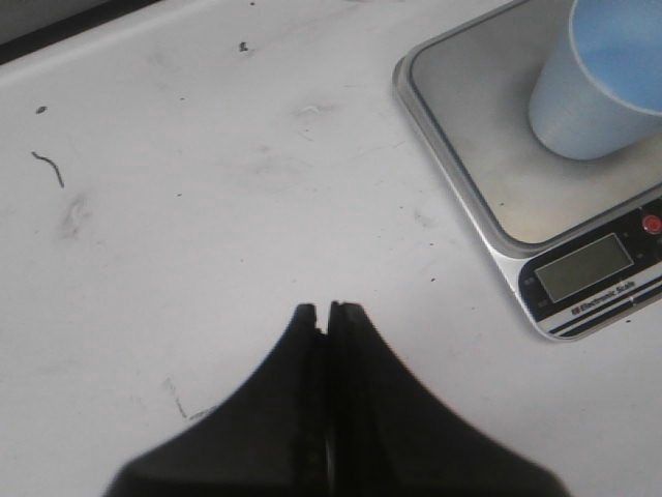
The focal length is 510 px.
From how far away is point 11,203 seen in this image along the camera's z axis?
339 mm

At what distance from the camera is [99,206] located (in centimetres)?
33.7

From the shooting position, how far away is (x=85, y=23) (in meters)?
0.375

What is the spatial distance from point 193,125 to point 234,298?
0.124m

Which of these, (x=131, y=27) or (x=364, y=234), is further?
(x=131, y=27)

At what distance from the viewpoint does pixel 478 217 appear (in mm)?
297

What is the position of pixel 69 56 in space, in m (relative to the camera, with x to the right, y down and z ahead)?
(-0.189, -0.122, 0.369)

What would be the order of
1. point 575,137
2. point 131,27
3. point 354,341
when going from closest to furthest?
1. point 354,341
2. point 575,137
3. point 131,27

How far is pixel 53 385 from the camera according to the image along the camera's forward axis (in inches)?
12.00

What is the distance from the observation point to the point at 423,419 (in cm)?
7.2

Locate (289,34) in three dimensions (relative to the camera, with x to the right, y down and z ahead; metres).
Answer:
(-0.031, -0.138, 0.369)

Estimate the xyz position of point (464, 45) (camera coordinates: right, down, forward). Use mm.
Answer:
(83, -112, 318)

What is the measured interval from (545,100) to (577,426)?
18.3 cm

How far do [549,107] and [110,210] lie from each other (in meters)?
0.273

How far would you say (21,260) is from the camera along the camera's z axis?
0.327 metres

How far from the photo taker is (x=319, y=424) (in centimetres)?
7.4

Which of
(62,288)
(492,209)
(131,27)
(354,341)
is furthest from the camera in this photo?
(131,27)

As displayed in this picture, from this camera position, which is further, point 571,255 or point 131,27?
point 131,27

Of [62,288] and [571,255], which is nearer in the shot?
[571,255]

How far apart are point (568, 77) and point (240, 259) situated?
0.210 metres

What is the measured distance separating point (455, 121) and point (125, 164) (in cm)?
21.8

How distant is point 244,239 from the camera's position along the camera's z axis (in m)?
0.328

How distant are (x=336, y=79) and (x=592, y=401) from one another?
0.851 feet
